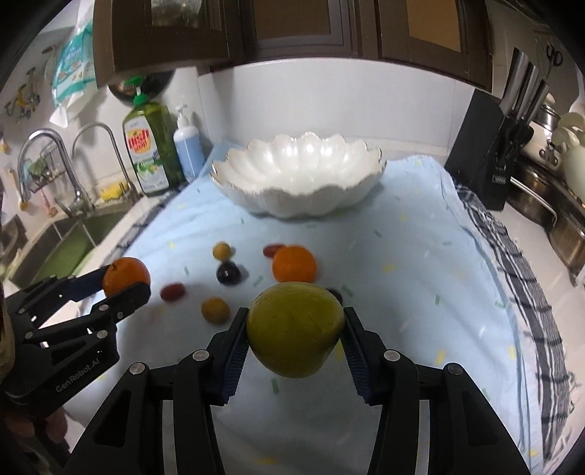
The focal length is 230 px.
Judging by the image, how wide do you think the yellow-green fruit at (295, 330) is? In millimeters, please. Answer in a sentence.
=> The yellow-green fruit at (295, 330) has a width of 42 millimetres.
